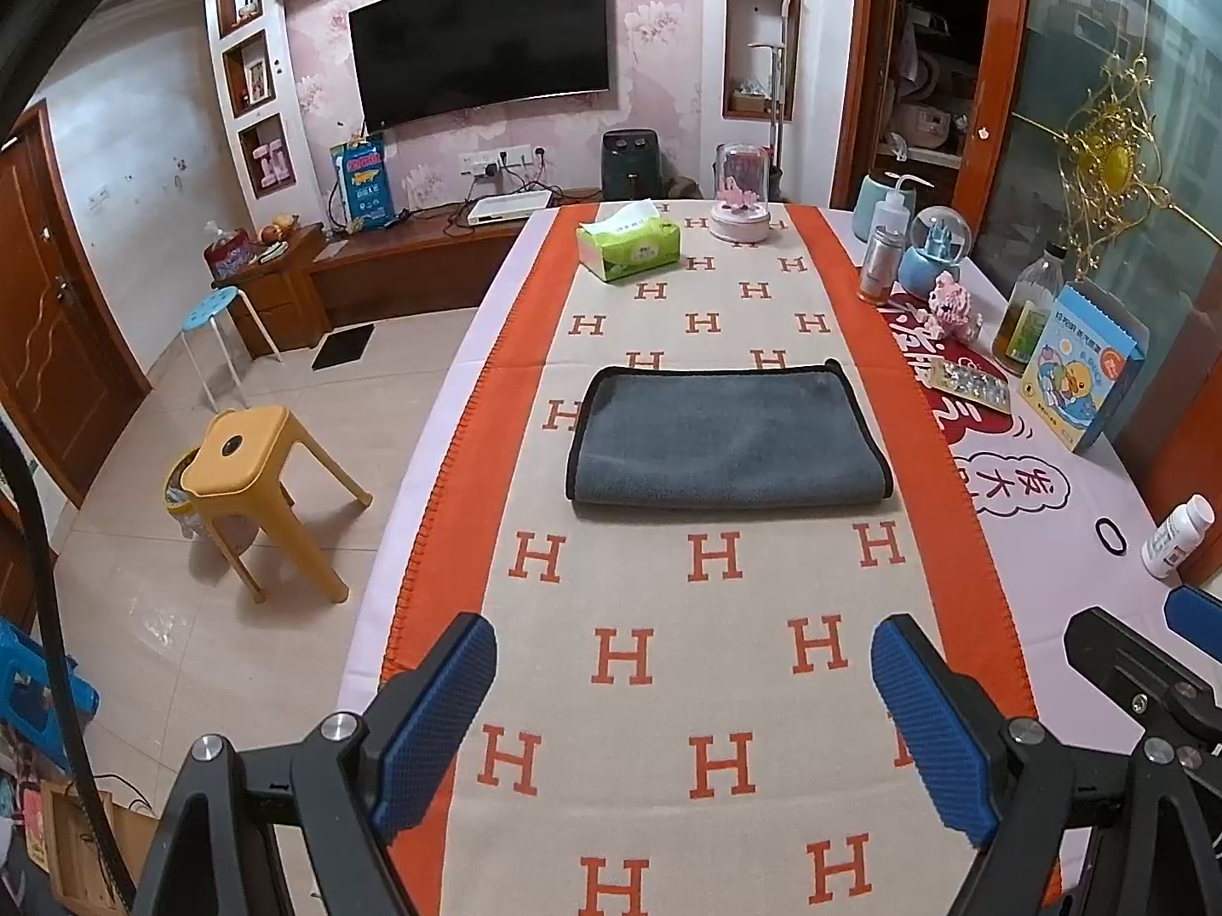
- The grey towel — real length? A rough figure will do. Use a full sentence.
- The physical length of the grey towel comes to roughly 12 inches.
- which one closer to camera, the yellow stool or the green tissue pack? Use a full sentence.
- Between the yellow stool and the green tissue pack, the one that comes first in depth is the green tissue pack.
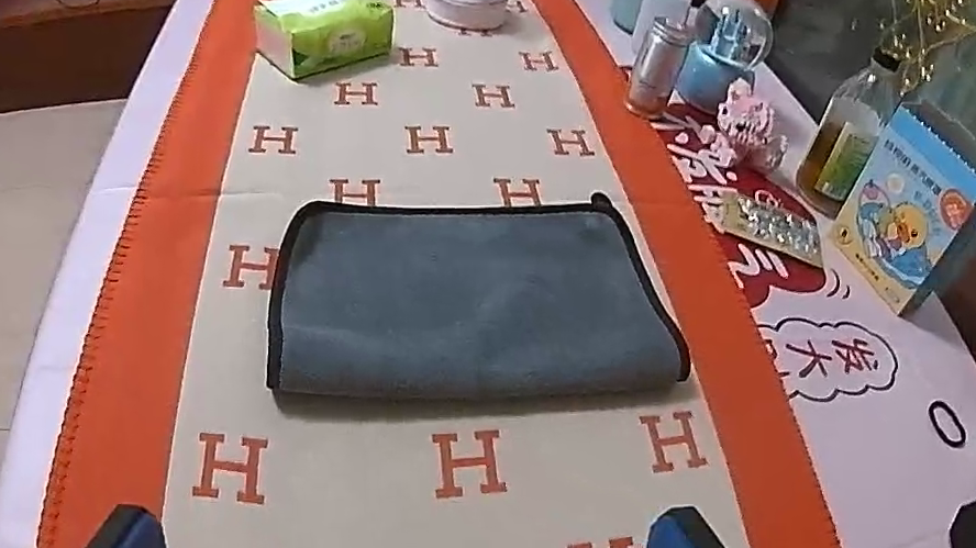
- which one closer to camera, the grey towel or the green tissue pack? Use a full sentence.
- Between the grey towel and the green tissue pack, the one that comes first in depth is the grey towel.
